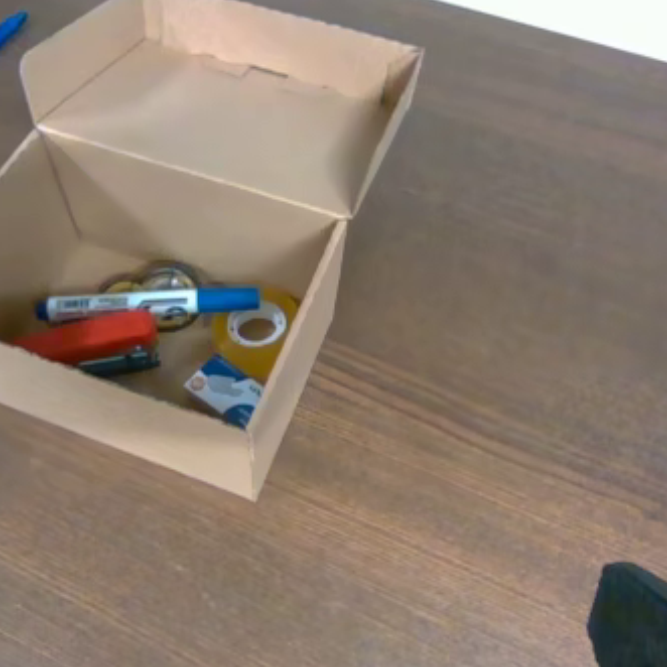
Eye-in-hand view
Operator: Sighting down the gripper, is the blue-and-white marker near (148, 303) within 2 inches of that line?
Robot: no
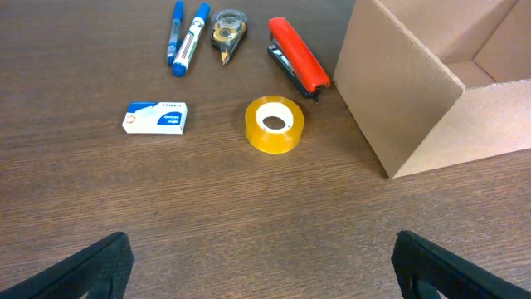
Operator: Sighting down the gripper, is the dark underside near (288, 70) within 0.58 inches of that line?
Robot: no
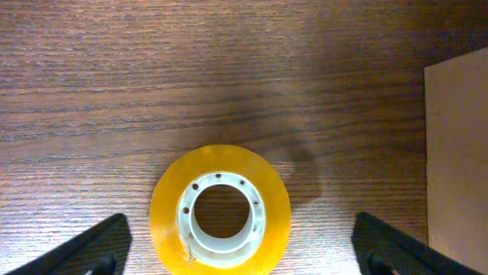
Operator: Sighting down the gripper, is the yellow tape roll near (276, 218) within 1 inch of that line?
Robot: yes
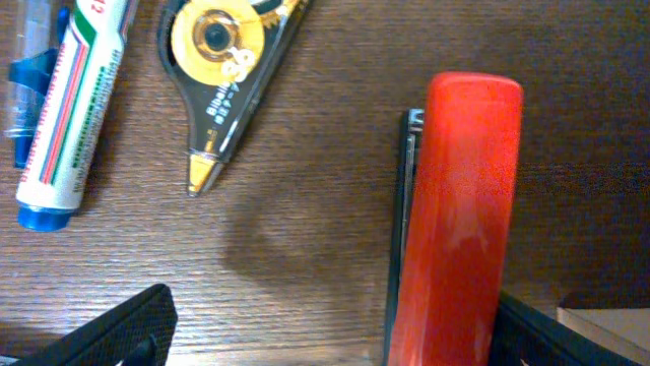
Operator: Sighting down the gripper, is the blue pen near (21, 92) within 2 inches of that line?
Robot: no
